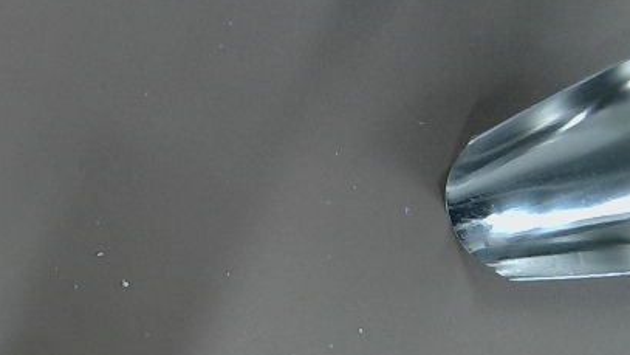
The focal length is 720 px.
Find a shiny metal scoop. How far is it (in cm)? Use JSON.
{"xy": [595, 185], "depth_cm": 32.8}
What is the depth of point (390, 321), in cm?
34.9
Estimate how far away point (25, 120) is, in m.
0.358
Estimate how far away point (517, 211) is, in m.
0.336
